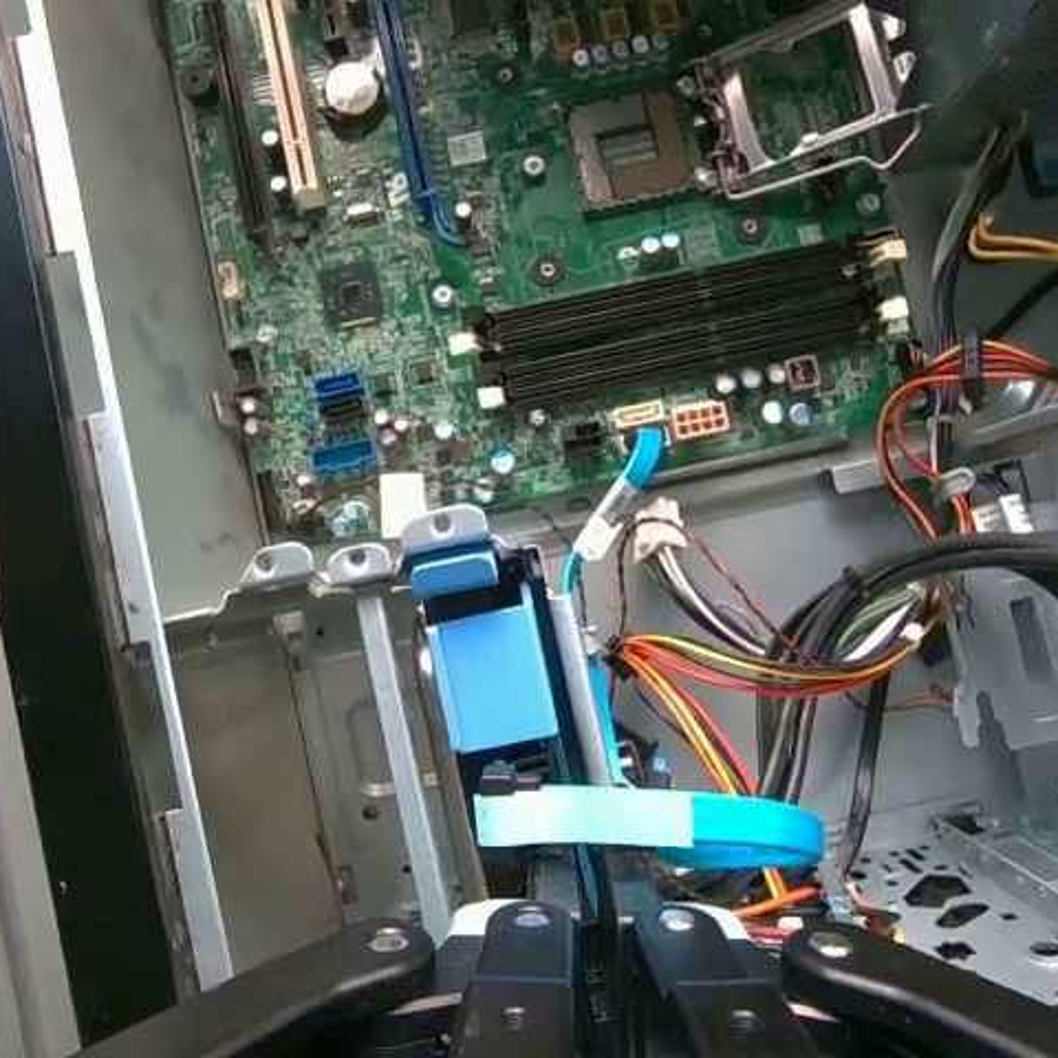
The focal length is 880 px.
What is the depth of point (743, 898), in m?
0.26
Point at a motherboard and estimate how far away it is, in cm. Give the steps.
Location: (490, 265)
Edge pixels: (217, 278), (876, 169)
Size in pixels = √((876 − 217)² + (278 − 169)²) = 668 px
Actual size ≈ 24.4 cm
Depth = focal length × actual size ÷ size in pixels = 880 × 24.4 ÷ 668 = 32.1 cm
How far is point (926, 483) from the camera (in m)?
0.31
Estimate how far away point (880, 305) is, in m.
0.30
